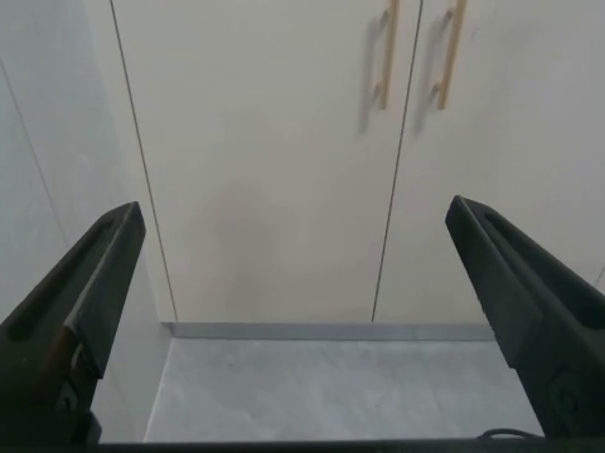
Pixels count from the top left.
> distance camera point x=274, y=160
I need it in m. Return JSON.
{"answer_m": 0.643}
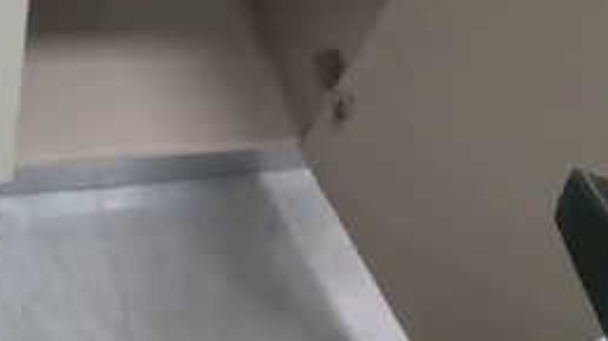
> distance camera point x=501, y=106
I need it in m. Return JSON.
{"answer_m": 0.756}
